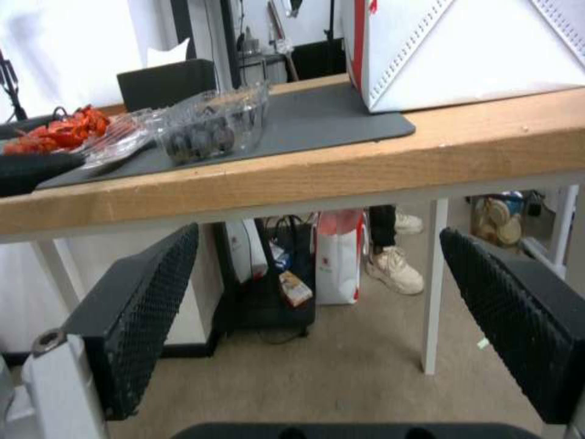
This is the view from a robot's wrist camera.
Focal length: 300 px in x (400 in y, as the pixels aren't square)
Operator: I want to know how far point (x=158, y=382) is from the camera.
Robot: Around 43.5 inches.
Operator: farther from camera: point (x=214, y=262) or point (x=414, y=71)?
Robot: Point (x=214, y=262).
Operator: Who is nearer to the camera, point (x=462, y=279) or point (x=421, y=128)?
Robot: Point (x=462, y=279).
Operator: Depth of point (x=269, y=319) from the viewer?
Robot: Around 46.5 inches.
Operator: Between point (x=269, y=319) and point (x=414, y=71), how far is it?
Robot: Around 39.9 inches.
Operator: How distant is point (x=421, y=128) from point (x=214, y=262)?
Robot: Around 44.5 inches.
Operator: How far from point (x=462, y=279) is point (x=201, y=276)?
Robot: Around 44.3 inches.
